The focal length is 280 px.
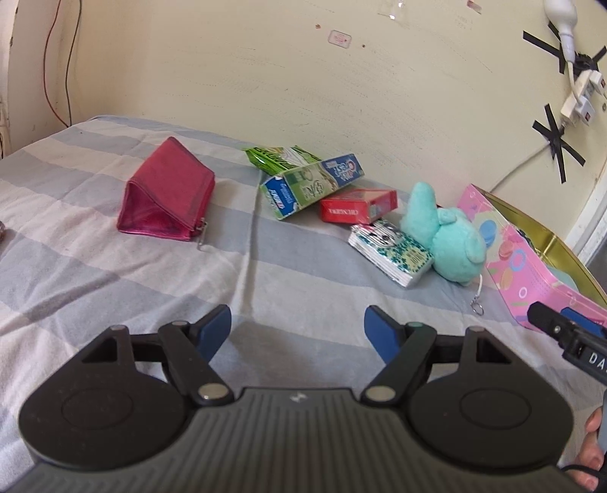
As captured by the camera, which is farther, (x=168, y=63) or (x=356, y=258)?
(x=168, y=63)

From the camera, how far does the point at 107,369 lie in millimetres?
58

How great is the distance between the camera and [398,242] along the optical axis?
260 millimetres

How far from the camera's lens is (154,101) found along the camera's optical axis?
420 mm

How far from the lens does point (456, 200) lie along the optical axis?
0.497 meters

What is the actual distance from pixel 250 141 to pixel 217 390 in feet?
1.510

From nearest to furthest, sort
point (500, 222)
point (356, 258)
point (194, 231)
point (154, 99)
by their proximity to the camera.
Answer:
point (194, 231) < point (356, 258) < point (500, 222) < point (154, 99)

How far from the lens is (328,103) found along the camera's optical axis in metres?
0.420

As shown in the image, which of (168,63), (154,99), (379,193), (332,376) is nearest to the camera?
(332,376)

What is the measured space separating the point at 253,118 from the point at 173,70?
0.173 metres

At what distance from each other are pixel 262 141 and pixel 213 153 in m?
0.118

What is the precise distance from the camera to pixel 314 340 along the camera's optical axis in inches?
6.88

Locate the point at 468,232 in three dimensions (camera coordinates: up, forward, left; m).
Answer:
(0.012, 0.232, -0.162)

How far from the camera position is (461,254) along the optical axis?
0.770ft

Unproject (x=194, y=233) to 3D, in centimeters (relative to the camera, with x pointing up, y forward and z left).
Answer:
(1.0, 22.3, 8.3)

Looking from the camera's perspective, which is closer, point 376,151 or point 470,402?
point 470,402

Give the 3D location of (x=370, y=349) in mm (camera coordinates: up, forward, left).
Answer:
(-71, 180, -50)

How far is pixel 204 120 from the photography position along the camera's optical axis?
1.458 ft

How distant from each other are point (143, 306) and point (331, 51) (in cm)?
42.7

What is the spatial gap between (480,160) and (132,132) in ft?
2.027

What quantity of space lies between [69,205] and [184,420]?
25.3cm

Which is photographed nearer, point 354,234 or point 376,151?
point 354,234

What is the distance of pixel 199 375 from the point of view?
67 mm
